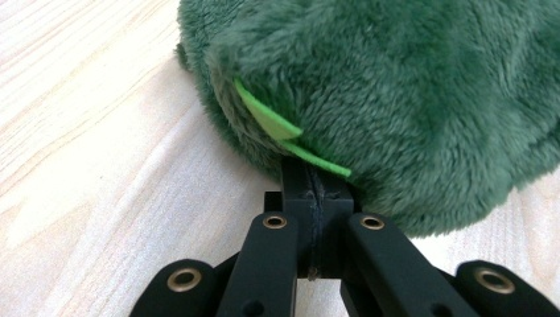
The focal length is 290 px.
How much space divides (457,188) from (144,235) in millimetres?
108

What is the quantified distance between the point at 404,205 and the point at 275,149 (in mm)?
40

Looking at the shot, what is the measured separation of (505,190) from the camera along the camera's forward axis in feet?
0.302

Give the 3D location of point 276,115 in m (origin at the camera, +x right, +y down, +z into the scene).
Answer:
(-0.001, -0.013, 0.089)

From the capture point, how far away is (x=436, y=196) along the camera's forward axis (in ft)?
0.293

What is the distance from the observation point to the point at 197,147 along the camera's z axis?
12.3 cm

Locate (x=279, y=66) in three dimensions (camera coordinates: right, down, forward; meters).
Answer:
(0.000, -0.026, 0.082)

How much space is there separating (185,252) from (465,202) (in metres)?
0.097

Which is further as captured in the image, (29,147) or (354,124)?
(29,147)

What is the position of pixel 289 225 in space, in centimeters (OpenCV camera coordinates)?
(0.2, 1.6, 7.0)

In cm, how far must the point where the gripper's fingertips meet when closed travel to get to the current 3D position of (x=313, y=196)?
3.6

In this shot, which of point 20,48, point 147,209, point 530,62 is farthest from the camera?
point 20,48

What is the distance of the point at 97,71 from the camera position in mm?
137

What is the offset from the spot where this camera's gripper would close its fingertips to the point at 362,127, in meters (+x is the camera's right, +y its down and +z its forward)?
(0.015, -0.017, -0.027)

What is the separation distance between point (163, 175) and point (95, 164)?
0.028 m

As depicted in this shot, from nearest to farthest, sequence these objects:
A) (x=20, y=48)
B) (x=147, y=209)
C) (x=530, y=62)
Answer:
(x=530, y=62) < (x=147, y=209) < (x=20, y=48)

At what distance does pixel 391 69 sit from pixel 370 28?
1.3 cm

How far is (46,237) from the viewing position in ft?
0.336

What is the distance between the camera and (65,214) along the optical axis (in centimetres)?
10.6

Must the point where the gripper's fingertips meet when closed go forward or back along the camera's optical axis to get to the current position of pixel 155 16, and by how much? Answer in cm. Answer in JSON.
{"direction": "forward", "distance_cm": 4.3}

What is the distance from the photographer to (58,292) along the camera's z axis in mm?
95

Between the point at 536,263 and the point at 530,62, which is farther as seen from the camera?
the point at 536,263

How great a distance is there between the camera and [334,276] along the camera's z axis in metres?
0.079

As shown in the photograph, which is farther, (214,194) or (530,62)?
(214,194)

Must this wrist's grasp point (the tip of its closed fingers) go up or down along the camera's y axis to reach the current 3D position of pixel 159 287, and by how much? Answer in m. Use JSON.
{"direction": "down", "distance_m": 0.017}

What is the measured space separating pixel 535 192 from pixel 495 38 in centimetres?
8.4

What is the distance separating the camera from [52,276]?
0.097m
